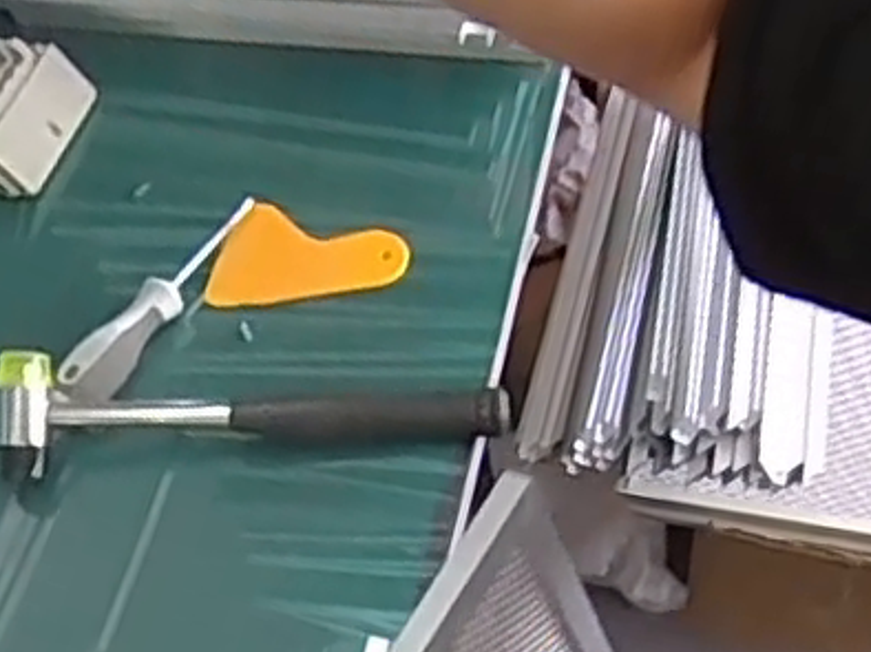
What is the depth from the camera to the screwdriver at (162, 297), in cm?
69.7
